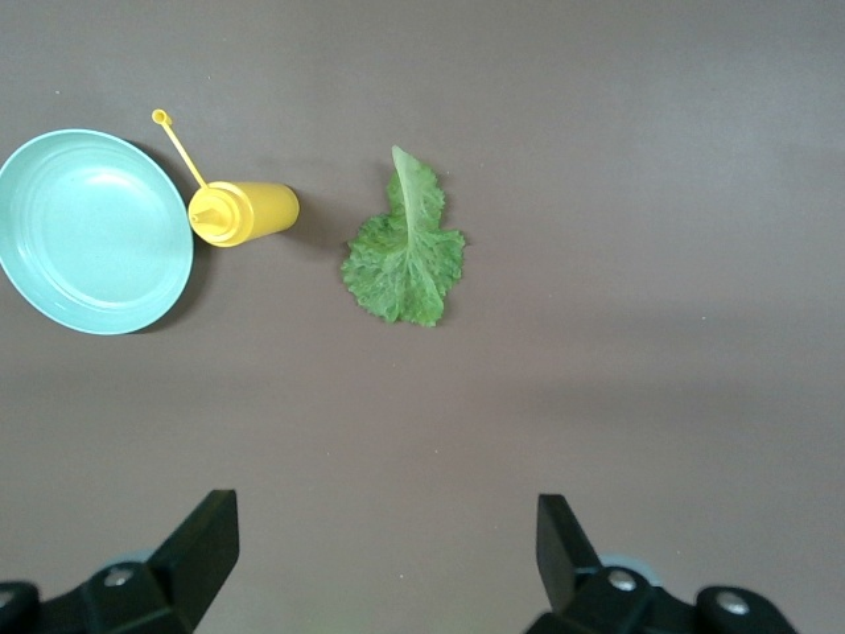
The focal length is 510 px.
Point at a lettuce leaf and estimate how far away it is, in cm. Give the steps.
Pixel: (405, 258)
Opposite edges: (378, 316), (439, 186)
Size in the image = √((439 - 378)² + (316 - 186)²) = 144 px
Real size ≈ 14.3 cm
Distance from the camera = focal length × real size / size in the image = 510 × 14.3 / 144 = 50.6 cm
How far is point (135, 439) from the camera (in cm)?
57.4
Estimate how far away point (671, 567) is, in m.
0.60
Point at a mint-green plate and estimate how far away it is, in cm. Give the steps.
Pixel: (94, 230)
Opposite edges: (97, 131), (97, 333)
Size in the image = 333 - 131 = 202 px
Real size ≈ 19.8 cm
Distance from the camera = focal length × real size / size in the image = 510 × 19.8 / 202 = 50.0 cm
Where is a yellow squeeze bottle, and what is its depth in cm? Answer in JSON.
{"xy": [244, 211], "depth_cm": 37.2}
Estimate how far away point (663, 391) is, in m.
0.55
